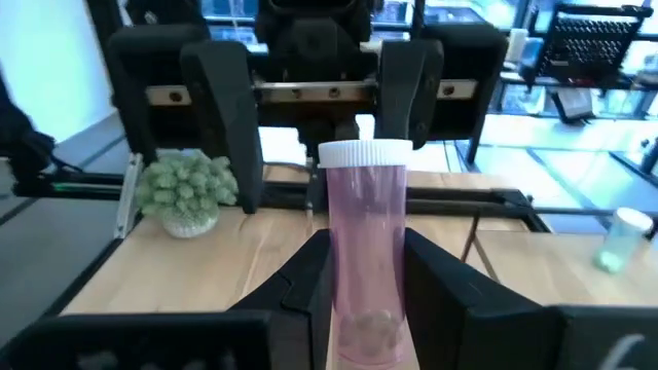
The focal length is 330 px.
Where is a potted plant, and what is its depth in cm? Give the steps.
Position in the image: (186, 184)
Edges: (157, 160), (217, 215)
Span in the image = sqrt((217 - 157)^2 + (215 - 160)^2) = 81 px
True span ≈ 12.6 cm
Depth = focal length * true span / span in the image = 330 * 12.6 / 81 = 51.3 cm
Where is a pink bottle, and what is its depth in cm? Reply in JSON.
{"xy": [364, 163], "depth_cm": 9.4}
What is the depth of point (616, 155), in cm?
297.4
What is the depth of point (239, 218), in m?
0.62
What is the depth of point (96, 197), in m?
0.66
